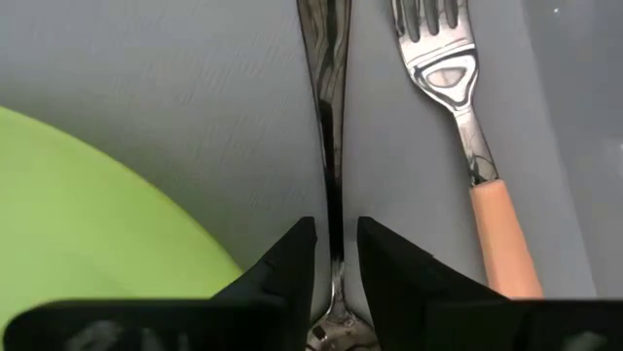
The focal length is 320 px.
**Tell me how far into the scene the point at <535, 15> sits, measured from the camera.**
~95 millimeters.

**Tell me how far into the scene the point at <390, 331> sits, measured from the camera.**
~75 millimeters.

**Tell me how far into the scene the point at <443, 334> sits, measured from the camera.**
~52 millimeters.

